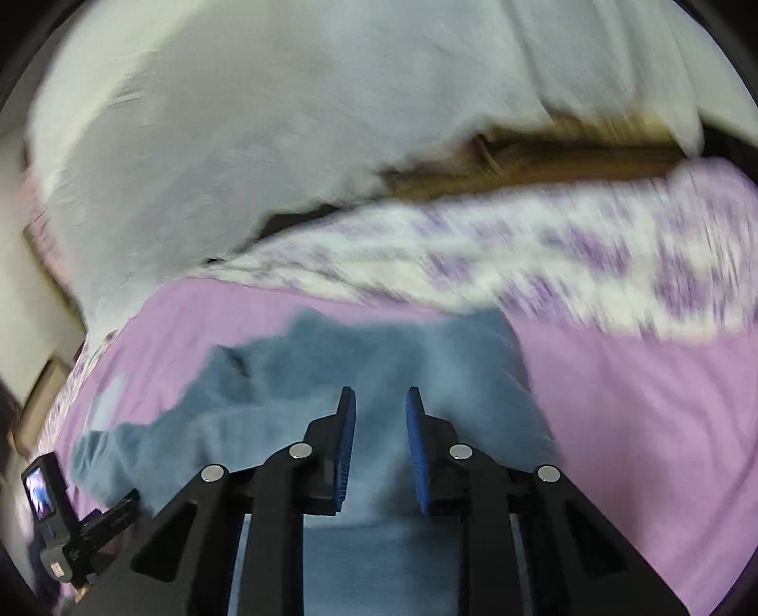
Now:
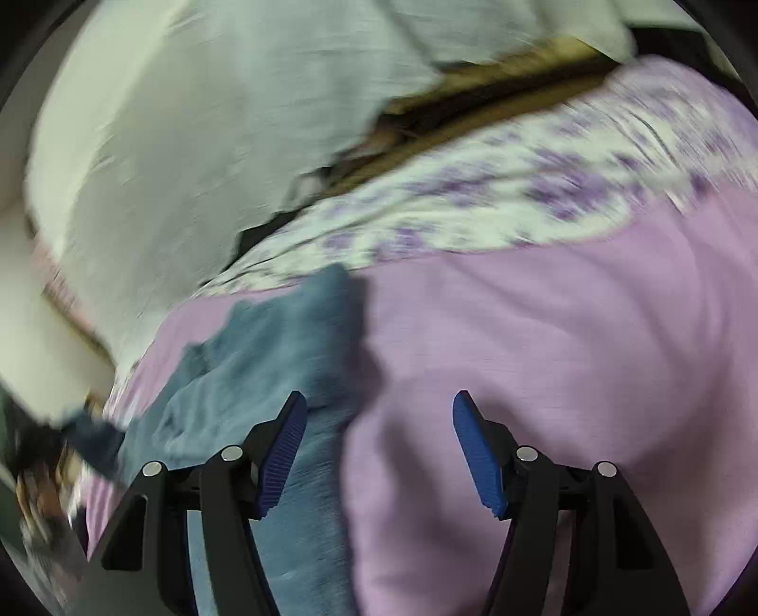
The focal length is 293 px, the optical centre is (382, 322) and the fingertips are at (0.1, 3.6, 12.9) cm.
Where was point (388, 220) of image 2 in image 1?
[516, 266]
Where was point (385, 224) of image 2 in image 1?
[515, 270]
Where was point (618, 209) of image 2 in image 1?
[711, 319]
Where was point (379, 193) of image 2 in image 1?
[494, 228]
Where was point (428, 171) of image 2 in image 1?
[550, 222]
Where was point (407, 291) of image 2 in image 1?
[574, 363]
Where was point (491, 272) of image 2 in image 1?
[640, 359]
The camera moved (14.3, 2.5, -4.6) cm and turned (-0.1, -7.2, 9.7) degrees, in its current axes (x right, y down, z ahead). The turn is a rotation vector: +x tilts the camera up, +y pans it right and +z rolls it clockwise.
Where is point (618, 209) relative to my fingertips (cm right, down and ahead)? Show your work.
In image 1: (711, 319)
Lens distortion: too large to triangulate
Depth by eye ~ 13.6 cm
Right of the camera ~ 15.7 cm
Down from the camera ~ -7.6 cm
Offset = (right, down, depth) - fingertips = (15.7, -7.6, 13.6) - (0.1, 3.6, 12.9) = (15.6, -11.2, 0.7) cm
Would closing now pinch that exact spot? no
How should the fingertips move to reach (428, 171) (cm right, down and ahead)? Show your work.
In image 1: (550, 222)
Lens distortion: too large to triangulate
Depth by eye ~ 28.5 cm
Right of the camera ~ 5.0 cm
Down from the camera ~ -16.5 cm
Offset = (right, down, depth) - fingertips = (5.0, -16.5, 28.5) - (0.1, 3.6, 12.9) = (4.9, -20.1, 15.6) cm
Would closing now pinch that exact spot? no
